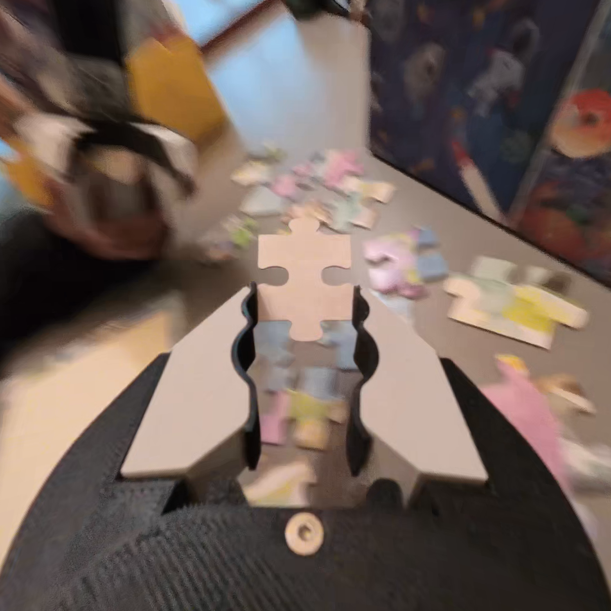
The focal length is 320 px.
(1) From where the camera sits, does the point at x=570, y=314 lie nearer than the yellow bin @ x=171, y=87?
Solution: yes
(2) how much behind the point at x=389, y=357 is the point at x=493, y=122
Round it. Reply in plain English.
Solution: 0.09 metres.
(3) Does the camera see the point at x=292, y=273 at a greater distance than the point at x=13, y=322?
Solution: no
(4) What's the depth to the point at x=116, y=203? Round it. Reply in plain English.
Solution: Close to 0.25 metres.
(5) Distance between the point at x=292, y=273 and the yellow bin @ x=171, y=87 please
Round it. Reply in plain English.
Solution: About 0.36 metres.
